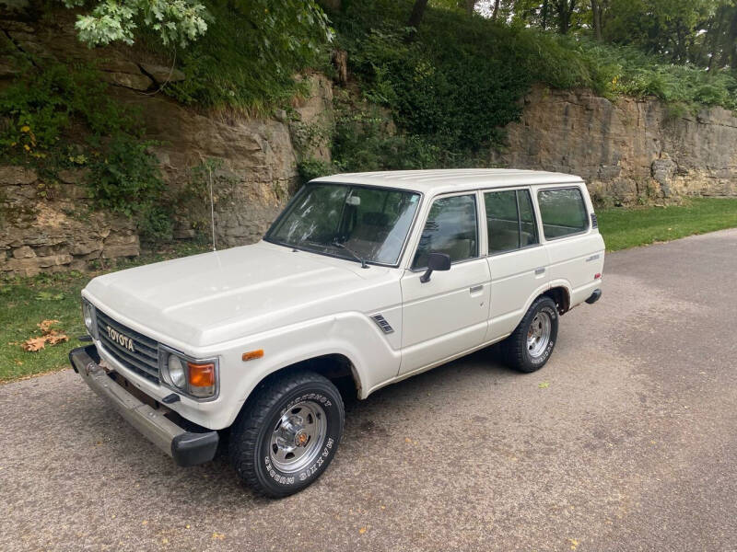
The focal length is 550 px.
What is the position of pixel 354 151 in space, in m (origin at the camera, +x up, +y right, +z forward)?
(2.76, -0.32, 12.25)

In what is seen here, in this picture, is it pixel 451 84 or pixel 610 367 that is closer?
pixel 610 367

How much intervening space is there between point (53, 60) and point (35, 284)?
3.09m

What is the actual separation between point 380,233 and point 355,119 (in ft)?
29.8

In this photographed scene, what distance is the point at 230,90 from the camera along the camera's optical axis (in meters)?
9.16

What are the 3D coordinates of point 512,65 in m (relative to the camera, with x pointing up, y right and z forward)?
(6.06, 4.15, 15.95)

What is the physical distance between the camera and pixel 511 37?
1664 centimetres

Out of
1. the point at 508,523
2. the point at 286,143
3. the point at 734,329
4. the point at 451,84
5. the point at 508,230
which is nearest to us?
the point at 508,523

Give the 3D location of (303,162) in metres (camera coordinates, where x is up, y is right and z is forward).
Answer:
(2.21, -1.26, 10.76)

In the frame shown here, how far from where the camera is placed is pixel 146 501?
10.8ft

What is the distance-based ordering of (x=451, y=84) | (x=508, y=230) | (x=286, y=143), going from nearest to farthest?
(x=508, y=230) → (x=286, y=143) → (x=451, y=84)

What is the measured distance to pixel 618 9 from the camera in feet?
74.8

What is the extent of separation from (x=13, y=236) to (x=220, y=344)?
243 inches

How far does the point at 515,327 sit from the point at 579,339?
1.73 meters

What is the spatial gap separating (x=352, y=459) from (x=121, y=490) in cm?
146

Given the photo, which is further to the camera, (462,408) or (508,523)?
(462,408)

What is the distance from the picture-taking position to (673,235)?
1295 cm

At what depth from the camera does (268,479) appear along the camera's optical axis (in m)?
3.22

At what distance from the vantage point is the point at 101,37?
18.0ft

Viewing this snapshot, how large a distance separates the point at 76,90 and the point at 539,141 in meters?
12.5

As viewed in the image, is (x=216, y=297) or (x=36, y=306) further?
(x=36, y=306)

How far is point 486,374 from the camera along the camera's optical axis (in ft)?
17.2

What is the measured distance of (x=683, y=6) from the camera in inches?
771
